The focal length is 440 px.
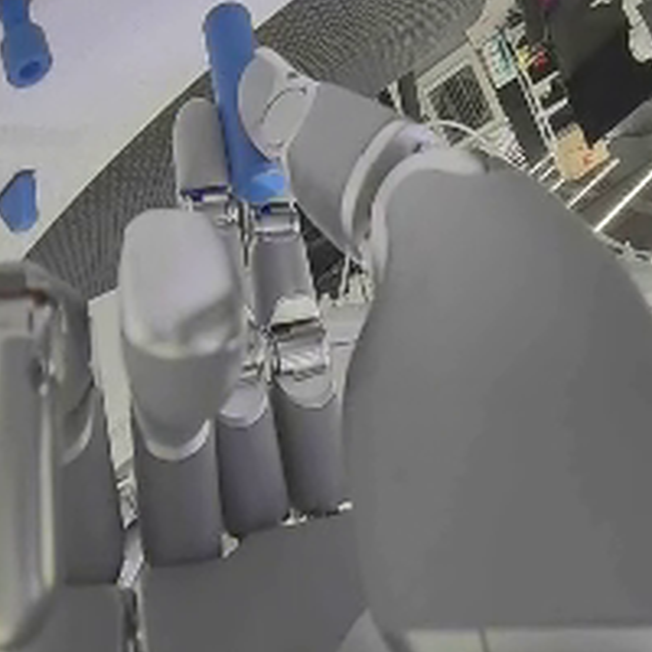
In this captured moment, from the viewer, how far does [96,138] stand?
20.0cm

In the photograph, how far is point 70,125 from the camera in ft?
0.558

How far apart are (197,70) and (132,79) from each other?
4.1 cm

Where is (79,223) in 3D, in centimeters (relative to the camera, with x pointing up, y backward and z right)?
(5.6, -29.8, -18.5)

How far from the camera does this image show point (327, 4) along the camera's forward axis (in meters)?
0.236

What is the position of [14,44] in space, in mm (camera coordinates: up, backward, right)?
(55, -89, -83)

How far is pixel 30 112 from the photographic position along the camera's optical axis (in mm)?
141

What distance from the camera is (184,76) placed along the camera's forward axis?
0.200 meters

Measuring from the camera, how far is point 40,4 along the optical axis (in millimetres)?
100

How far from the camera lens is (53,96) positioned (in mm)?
143

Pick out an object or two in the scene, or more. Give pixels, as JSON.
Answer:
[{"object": "peg", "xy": [233, 96]}]

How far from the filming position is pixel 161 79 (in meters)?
0.190
